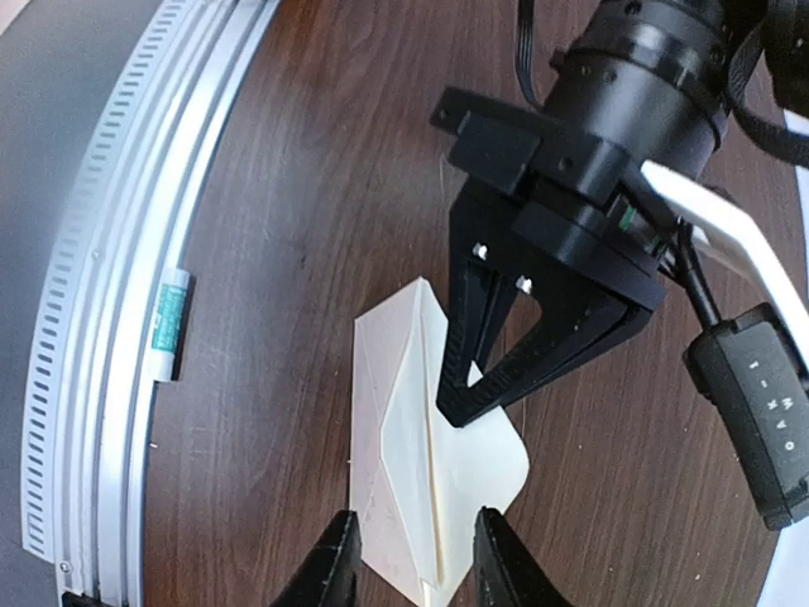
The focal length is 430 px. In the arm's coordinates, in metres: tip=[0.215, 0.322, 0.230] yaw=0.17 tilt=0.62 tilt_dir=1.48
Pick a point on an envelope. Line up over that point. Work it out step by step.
Envelope: pixel (425, 474)
Going straight down, the gripper lands at: (384, 468)
Error right in the image: about 0.015 m
Error up in the image: about -0.002 m
Image right, in the arm's axes = (cos(yaw), sin(yaw)) = (cos(0.17), sin(0.17)) = (0.986, 0.169)
Image up, in the arm's axes = (-sin(yaw), cos(yaw)) = (-0.169, 0.986)
Move = error right * image right + error up * image up = 0.015 * (0.986, 0.169) + (-0.002) * (-0.169, 0.986) = (0.015, 0.001) m
Target = tip + move = (0.215, 0.322) + (0.015, 0.001) = (0.230, 0.323) m
Distance to move = sqrt(0.015^2 + 0.001^2) = 0.015 m
Already lined up (within 0.02 m)? 0.015 < 0.02, so yes
